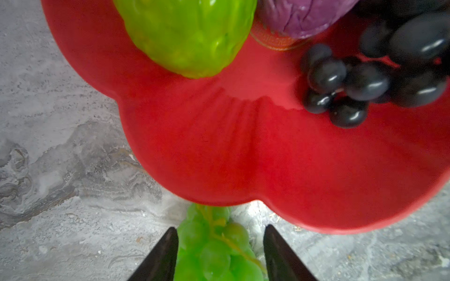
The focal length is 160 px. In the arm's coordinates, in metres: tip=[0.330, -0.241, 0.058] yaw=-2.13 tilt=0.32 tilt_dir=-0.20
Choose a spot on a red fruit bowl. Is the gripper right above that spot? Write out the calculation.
Red fruit bowl: at (224, 136)
Spot straight below the gripper: (219, 236)
Gap right in the image ≈ 0.001 m
Gap up in the image ≈ 0.053 m
Image right, in the arm's axes = (cos(yaw), sin(yaw)) = (cos(-2.13), sin(-2.13)) = (-0.531, -0.848)
Image up, in the arm's axes = (-sin(yaw), cos(yaw)) = (0.848, -0.531)
Move = gap right · image right + gap up · image up = 0.001 · (-0.531, -0.848) + 0.053 · (0.848, -0.531) = (0.044, -0.029) m
Target = tip + move = (0.330, -0.241) + (0.044, -0.029) = (0.374, -0.270) m
Length of the move = √(0.044² + (-0.029)²) = 0.053 m
Lined up (within 0.02 m)? 0.053 ≥ 0.02, so no
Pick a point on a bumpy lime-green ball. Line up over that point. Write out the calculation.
Bumpy lime-green ball: at (191, 34)
Spot straight below the gripper: (219, 236)
Gap right in the image ≈ -0.008 m
Gap up in the image ≈ 0.096 m
Image right, in the arm's axes = (cos(yaw), sin(yaw)) = (cos(-2.13), sin(-2.13)) = (-0.531, -0.848)
Image up, in the arm's axes = (-sin(yaw), cos(yaw)) = (0.848, -0.531)
Move = gap right · image right + gap up · image up = -0.008 · (-0.531, -0.848) + 0.096 · (0.848, -0.531) = (0.086, -0.044) m
Target = tip + move = (0.330, -0.241) + (0.086, -0.044) = (0.416, -0.285) m
Length of the move = √(0.086² + (-0.044)²) = 0.097 m
Lined up to begin with (within 0.02 m)? 0.097 ≥ 0.02, so no
